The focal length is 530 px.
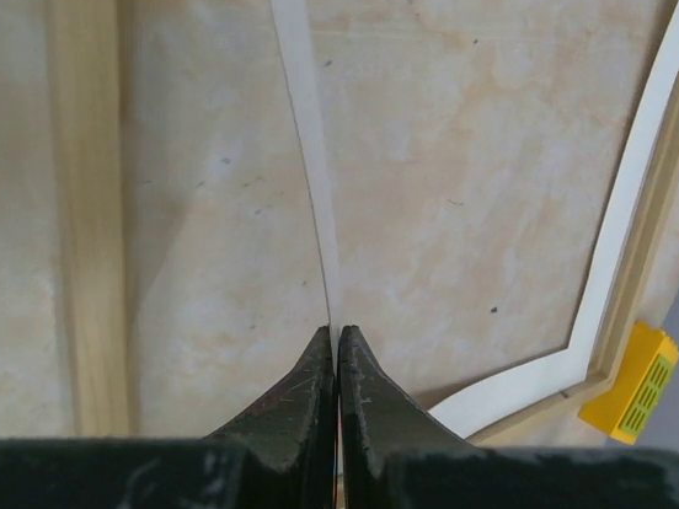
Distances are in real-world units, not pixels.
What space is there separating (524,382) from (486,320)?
86 mm

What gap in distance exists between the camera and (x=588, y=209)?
35.5 cm

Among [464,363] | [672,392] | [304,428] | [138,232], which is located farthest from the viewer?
[672,392]

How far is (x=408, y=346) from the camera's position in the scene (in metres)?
0.289

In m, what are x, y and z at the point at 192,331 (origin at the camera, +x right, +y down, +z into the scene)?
(-0.057, 0.030, 0.208)

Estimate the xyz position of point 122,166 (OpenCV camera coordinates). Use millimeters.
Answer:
(-70, -28, 173)

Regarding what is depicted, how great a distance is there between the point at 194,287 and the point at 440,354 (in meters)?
0.163

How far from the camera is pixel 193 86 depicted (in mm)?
177

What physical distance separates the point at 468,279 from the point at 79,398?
0.670 feet

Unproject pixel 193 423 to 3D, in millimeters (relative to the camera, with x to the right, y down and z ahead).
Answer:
(-61, 71, 222)

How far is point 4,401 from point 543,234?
0.955 ft

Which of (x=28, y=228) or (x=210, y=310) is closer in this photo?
(x=28, y=228)

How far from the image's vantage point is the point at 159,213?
0.606 feet

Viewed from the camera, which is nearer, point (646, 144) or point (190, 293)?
point (190, 293)

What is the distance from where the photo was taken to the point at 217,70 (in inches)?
7.11

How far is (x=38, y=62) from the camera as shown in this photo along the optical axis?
5.94 inches

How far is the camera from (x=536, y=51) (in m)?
0.272

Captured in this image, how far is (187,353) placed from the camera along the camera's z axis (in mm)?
209

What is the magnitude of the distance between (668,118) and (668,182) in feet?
0.153

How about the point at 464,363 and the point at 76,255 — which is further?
the point at 464,363

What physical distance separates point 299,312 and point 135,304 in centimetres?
7.2

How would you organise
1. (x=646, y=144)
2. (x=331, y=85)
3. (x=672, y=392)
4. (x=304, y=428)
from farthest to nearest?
(x=672, y=392), (x=646, y=144), (x=331, y=85), (x=304, y=428)

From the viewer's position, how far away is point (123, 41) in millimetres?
161
